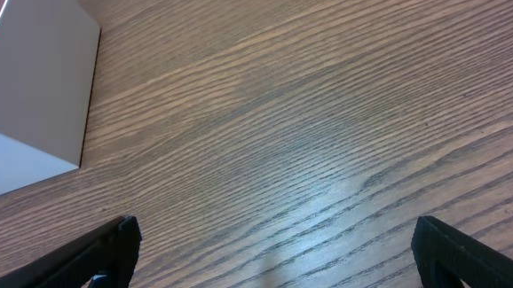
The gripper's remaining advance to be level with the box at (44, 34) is 18.9cm.
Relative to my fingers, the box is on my left.
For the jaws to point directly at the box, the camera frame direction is up.
